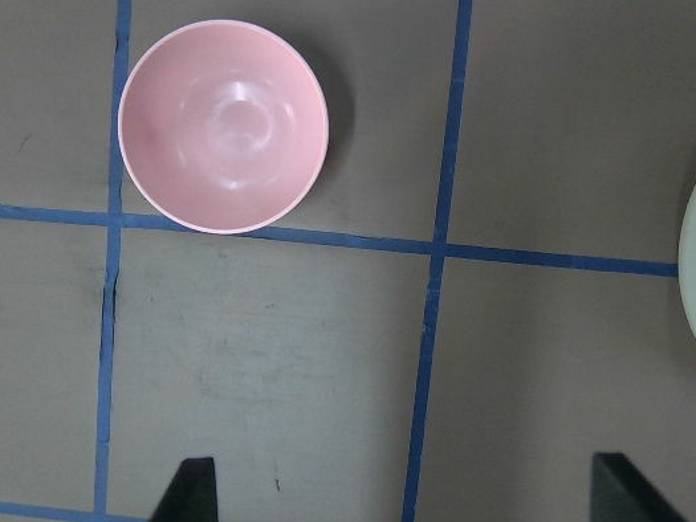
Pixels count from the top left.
How far away from the viewer does the spot at pixel column 630, row 404 sit?
A: 89.3 cm B: 45.8 cm C: 23.5 cm
B
Depth to the spot at pixel column 188, row 240, please.
A: 45.6 cm B: 282.7 cm C: 153.9 cm D: 83.7 cm
A
Compute the depth of the spot at pixel column 94, row 448 in camera coordinates.
A: 191.9 cm B: 48.2 cm C: 76.4 cm D: 121.0 cm
B
